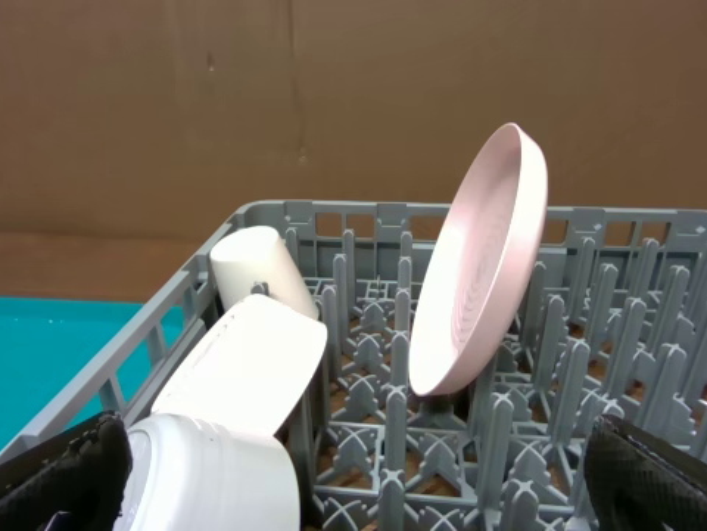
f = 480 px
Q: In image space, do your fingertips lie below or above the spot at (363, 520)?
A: The fingertips appear above the spot at (363, 520) in the picture.
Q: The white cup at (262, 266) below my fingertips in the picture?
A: No.
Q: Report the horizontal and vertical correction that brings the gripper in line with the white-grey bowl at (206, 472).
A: To center the white-grey bowl at (206, 472) on the tool axis, the gripper moves 0.049 meters to the left and 0.056 meters down.
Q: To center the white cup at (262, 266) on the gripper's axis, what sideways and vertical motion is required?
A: The alignment correction needed for the white cup at (262, 266) in the end effector's frame is 0.073 meters to the left and 0.084 meters down.
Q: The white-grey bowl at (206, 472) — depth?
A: The white-grey bowl at (206, 472) is at a depth of 0.156 meters.
